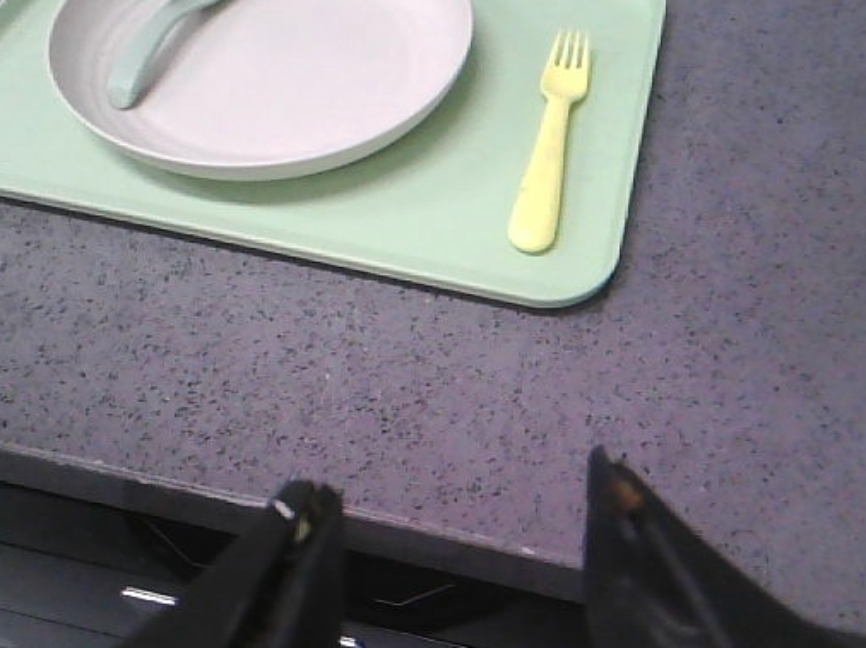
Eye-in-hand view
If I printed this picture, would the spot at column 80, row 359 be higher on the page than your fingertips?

yes

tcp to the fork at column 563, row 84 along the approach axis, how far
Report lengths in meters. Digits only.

0.379

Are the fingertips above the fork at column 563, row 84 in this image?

no

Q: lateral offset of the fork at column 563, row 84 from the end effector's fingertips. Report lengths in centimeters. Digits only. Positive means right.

+6.0

